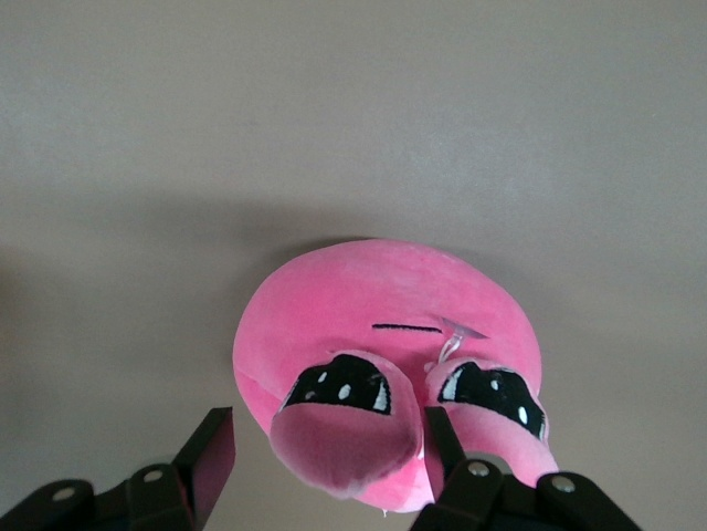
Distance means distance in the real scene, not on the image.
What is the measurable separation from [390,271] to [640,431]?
0.275 meters

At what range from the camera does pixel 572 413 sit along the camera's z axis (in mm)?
343

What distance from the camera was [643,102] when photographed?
299 mm

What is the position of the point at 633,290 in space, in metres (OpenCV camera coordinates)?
(0.212, 0.018, 0.324)

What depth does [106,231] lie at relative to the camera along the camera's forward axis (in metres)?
0.326

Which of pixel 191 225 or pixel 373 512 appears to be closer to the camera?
pixel 191 225

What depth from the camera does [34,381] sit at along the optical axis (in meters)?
0.350

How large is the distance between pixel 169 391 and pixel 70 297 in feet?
0.355

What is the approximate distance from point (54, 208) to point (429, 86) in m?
0.295

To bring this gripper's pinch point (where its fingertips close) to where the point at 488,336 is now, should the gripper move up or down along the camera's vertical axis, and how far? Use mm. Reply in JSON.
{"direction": "up", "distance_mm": 26}

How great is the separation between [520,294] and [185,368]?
0.272 meters

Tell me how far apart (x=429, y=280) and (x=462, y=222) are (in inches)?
4.20

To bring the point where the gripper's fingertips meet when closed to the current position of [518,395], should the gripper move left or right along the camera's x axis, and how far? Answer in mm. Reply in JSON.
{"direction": "right", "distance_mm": 77}

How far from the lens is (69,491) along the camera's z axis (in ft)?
0.334

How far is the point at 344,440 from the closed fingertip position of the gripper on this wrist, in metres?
0.016

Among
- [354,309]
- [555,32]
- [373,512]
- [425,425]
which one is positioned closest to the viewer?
[425,425]

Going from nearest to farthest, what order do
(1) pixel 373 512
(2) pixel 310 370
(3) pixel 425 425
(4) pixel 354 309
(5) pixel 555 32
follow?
(3) pixel 425 425 < (2) pixel 310 370 < (4) pixel 354 309 < (5) pixel 555 32 < (1) pixel 373 512

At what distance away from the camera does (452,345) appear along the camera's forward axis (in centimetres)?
20.1

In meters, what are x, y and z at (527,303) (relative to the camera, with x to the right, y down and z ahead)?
(0.132, 0.028, 0.328)

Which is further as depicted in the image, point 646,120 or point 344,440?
point 646,120

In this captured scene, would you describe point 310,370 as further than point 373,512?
No

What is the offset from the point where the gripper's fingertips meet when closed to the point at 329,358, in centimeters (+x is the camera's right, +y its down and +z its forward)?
(-0.1, -1.9, 2.6)

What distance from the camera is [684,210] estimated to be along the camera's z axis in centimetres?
31.2

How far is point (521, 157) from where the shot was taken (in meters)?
0.308

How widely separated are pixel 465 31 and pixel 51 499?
0.327m

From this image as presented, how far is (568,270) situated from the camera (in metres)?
0.322

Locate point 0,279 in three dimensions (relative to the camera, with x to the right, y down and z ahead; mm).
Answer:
(-281, 10, 335)
